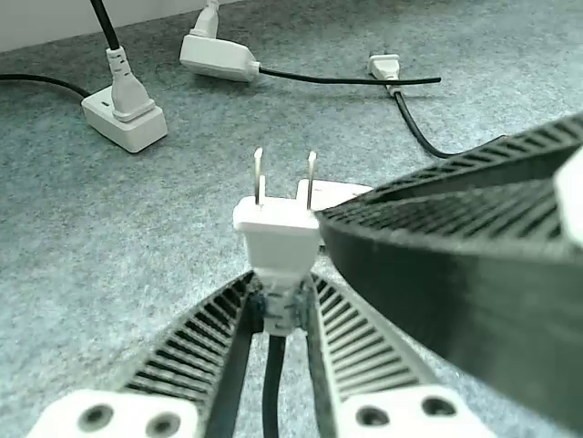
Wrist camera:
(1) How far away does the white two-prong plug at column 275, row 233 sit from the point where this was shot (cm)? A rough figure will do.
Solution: 10 centimetres.
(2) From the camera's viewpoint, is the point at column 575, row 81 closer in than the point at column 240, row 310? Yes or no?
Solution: No.
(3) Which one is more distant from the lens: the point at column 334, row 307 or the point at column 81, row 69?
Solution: The point at column 81, row 69.
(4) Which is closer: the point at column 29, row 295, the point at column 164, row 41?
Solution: The point at column 29, row 295.
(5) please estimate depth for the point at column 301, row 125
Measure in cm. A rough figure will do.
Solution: 28 centimetres.
